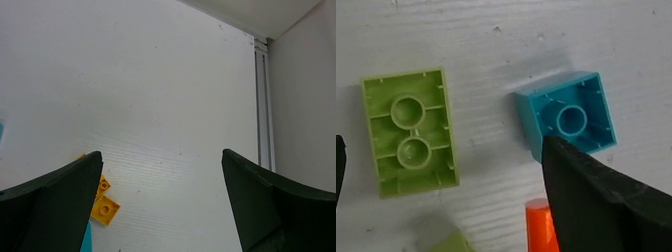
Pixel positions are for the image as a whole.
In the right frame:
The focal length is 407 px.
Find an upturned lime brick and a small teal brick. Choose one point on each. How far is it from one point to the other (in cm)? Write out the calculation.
Upturned lime brick: pixel (413, 135), depth ≈ 15.5 cm
Small teal brick: pixel (567, 117), depth ≈ 17.0 cm
Difference across the image ≈ 6.3 cm
Depth difference = 17.0 − 15.5 = 1.5 cm
Straight-line distance = √(difference across the image² + depth difference²) = √(6.3² + 1.5²) = 6.5 cm
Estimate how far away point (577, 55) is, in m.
0.184
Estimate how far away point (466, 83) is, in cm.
17.8
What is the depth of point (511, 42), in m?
0.179
